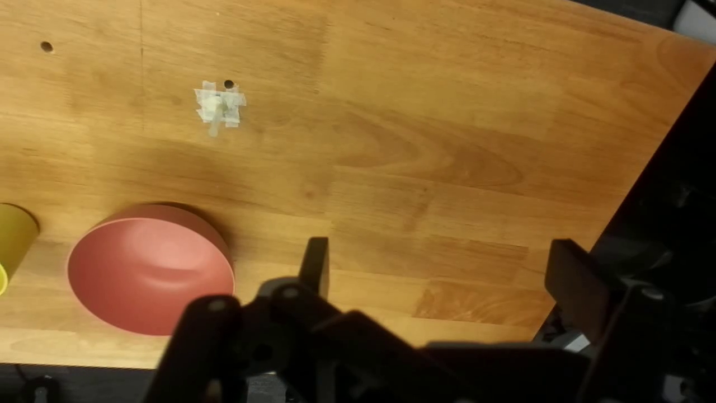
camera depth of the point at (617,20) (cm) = 42.1
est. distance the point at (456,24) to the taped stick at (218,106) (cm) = 25.2
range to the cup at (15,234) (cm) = 42.3
